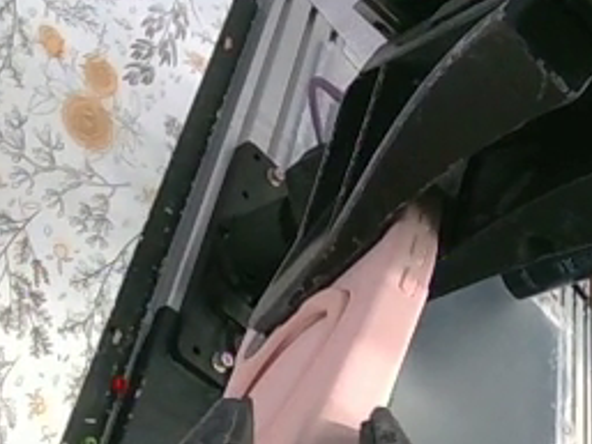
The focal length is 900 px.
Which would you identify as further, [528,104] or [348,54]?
[348,54]

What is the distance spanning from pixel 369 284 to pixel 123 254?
0.392m

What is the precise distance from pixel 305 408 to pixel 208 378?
1.407 feet

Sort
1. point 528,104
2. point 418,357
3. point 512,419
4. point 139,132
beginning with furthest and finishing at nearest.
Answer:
point 512,419 → point 418,357 → point 139,132 → point 528,104

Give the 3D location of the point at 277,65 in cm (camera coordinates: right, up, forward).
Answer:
(-1.5, 13.0, 77.3)

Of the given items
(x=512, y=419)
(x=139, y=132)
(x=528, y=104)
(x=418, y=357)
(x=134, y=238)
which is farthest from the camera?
(x=512, y=419)

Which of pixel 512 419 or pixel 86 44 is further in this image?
pixel 512 419

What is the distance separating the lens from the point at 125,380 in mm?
541

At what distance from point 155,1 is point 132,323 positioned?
0.846 feet

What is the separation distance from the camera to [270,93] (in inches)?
29.51

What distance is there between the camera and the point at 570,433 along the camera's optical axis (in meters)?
0.958

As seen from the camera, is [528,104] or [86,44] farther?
[86,44]

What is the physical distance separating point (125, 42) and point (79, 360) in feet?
0.790

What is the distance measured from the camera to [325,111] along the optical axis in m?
0.807

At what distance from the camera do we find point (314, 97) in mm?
797

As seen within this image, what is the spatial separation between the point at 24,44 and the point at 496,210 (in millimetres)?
430

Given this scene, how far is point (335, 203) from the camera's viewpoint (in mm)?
249

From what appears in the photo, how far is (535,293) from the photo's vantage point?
3.117ft

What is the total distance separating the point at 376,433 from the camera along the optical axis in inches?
4.78

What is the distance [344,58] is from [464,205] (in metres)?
0.662

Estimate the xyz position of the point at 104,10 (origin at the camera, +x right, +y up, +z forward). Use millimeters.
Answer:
(-132, 145, 636)

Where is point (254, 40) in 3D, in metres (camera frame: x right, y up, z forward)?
(-0.034, 0.151, 0.769)

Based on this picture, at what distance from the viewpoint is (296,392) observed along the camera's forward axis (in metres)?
0.171
